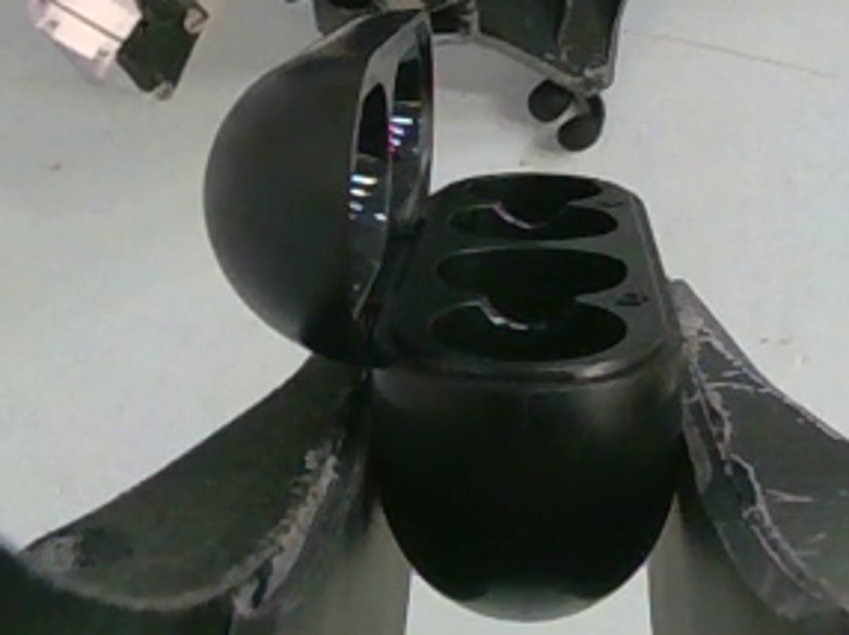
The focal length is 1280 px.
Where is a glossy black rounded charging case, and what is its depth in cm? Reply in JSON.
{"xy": [476, 289], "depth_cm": 11.1}
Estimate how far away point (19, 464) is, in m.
0.384
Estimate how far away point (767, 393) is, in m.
0.105
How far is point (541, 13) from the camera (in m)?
0.378
